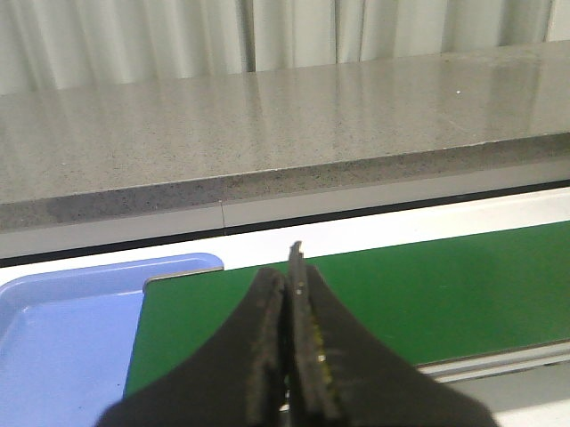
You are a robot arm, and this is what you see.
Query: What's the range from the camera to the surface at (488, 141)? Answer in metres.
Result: 0.62 metres
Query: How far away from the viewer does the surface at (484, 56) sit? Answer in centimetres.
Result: 114 centimetres
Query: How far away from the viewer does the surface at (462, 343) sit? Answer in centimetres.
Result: 34 centimetres
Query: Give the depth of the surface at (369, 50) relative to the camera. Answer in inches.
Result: 47 inches
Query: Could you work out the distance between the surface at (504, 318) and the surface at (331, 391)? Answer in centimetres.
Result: 35 centimetres
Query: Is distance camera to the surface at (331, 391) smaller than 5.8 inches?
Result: Yes
